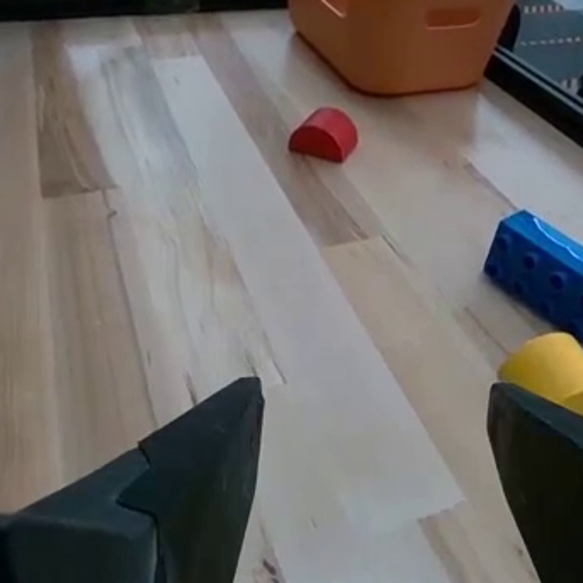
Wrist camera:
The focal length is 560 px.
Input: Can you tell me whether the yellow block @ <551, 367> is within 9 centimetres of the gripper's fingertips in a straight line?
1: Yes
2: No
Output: 2
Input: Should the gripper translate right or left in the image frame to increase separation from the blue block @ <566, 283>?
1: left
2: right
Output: 1
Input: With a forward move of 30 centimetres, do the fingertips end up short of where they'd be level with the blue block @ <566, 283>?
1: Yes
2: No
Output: 2
